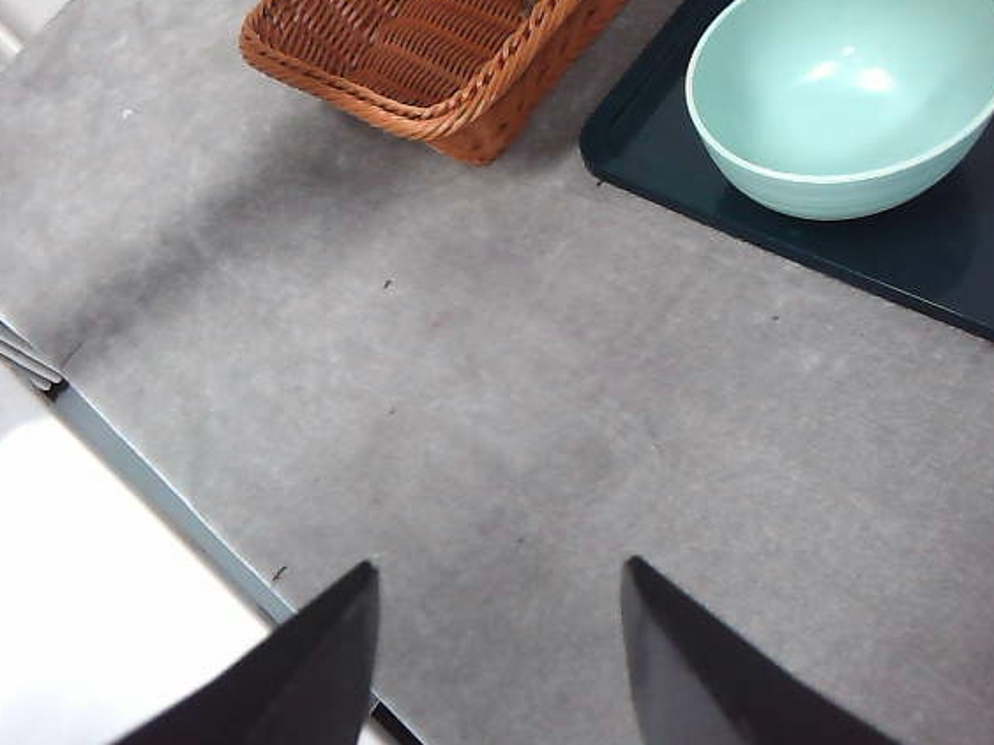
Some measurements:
> For a straight-on approach to the teal bowl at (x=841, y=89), what lateral and vertical repositioning does the gripper need first?
Shift it 15.8 cm to the right and 7.0 cm up.
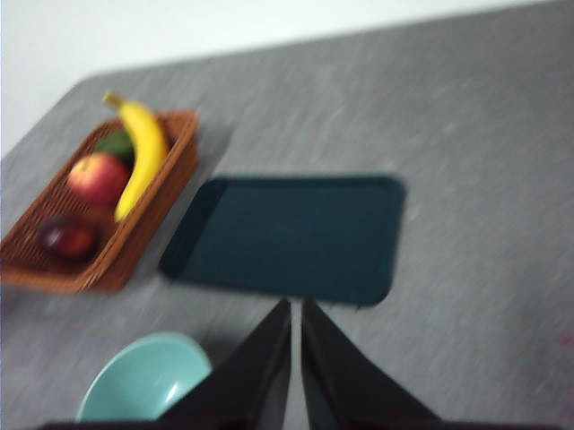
> For a straight-on approach to the teal bowl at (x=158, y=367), what lateral and vertical repositioning does the gripper need first?
Shift it 12.1 cm to the left and 18.5 cm down.
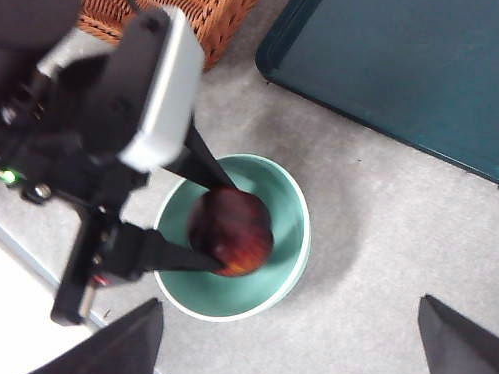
> For a straight-on approach to the dark teal tray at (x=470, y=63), what lateral and vertical repositioning does the gripper need first?
Shift it 14.0 cm to the right and 4.6 cm up.
